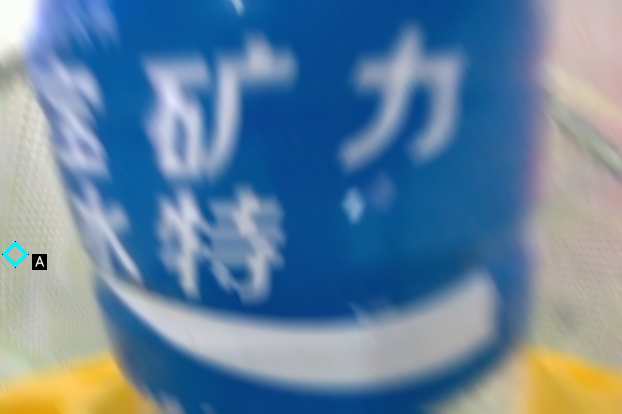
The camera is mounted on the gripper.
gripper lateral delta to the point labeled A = Left 0.12 m
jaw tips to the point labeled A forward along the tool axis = 0.07 m
